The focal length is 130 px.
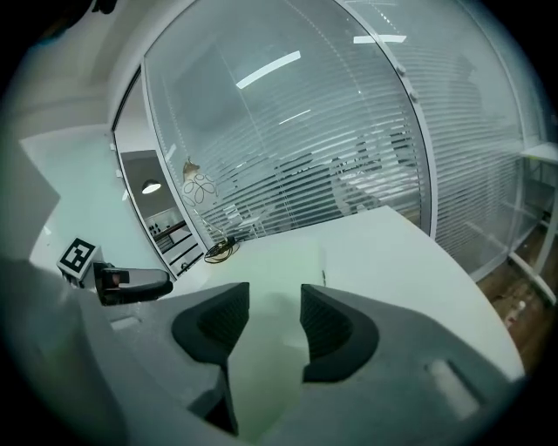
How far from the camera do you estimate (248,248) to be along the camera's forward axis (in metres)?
0.474

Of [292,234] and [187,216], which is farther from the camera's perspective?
[187,216]

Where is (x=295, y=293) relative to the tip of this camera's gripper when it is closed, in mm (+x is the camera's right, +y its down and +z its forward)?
(35, 73, 105)

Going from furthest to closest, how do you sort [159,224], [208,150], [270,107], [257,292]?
[159,224] > [208,150] > [270,107] > [257,292]

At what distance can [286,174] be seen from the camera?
1.406ft

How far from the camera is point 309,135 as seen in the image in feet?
1.174

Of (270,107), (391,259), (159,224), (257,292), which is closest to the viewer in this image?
(391,259)

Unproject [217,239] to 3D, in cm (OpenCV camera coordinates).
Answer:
(-31.8, 9.5, 64.5)

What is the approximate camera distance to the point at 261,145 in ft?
1.339

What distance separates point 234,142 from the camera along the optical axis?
42.5 cm

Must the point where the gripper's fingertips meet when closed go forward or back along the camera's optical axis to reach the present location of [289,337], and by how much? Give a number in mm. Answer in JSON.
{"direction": "forward", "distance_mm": 34}

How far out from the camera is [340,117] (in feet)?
1.013

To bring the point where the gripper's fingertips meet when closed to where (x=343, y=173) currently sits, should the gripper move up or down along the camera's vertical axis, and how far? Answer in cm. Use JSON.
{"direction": "up", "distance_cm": 20.1}

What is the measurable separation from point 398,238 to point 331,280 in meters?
0.156

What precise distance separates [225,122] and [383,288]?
0.625m

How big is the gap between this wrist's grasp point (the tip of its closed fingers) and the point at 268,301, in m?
0.144

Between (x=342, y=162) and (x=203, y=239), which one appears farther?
(x=203, y=239)

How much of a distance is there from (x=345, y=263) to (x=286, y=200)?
30.5 centimetres

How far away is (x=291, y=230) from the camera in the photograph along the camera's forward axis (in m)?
0.469

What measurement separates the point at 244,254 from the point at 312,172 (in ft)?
1.185

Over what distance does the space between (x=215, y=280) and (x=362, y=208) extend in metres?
0.521

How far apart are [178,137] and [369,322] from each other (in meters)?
0.804

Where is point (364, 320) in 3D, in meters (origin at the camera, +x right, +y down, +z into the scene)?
(0.042, 0.049, 0.049)

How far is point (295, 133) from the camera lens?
36.6cm

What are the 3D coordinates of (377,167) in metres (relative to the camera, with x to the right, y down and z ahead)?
(0.307, -0.165, 0.336)

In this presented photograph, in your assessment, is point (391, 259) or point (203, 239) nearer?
point (391, 259)

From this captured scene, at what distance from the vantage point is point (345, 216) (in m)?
0.428
